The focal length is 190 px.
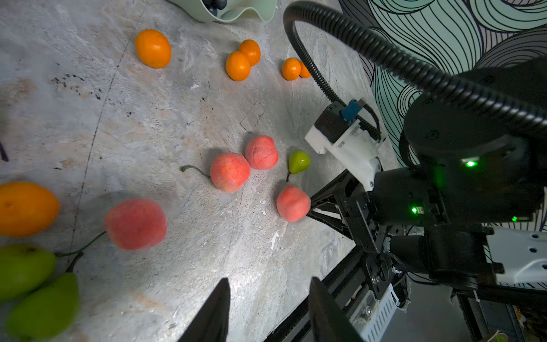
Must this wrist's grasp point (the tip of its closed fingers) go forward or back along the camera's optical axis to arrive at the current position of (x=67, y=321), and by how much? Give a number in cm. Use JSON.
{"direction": "forward", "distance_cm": 2.3}

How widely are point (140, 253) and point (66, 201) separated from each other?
0.215 feet

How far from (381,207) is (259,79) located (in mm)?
240

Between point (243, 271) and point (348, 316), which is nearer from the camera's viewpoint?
point (243, 271)

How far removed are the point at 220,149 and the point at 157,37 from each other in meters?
0.119

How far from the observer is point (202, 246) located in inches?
7.75

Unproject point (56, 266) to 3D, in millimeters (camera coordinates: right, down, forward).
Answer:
(-152, 60, 137)

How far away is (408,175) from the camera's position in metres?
0.187

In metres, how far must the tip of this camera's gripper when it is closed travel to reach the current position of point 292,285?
0.178

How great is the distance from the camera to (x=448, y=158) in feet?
0.372

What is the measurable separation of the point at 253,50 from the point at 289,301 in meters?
0.315

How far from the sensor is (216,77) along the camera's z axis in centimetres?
25.6

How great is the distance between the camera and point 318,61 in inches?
16.59

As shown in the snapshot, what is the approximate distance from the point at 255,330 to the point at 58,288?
17.2 cm

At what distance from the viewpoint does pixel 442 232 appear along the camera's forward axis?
12.04 inches

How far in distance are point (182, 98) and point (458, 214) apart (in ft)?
0.942

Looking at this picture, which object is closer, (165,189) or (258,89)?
(165,189)

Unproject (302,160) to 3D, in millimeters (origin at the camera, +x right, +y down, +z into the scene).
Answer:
(47, -21, 277)

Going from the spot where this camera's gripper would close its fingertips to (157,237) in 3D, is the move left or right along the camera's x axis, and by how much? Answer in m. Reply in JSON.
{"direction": "left", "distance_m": 0.086}

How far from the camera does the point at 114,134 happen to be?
0.573ft

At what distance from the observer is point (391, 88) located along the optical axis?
590 mm

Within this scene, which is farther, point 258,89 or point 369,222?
point 258,89

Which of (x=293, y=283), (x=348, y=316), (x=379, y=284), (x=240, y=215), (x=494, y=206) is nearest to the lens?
(x=494, y=206)

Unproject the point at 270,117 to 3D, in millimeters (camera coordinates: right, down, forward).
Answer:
(1, -84, 296)

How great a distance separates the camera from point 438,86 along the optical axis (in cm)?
8.1

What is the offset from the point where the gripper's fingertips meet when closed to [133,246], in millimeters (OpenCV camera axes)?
(-97, -4, 44)

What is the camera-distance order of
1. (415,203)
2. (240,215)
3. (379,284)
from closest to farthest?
(415,203) < (240,215) < (379,284)
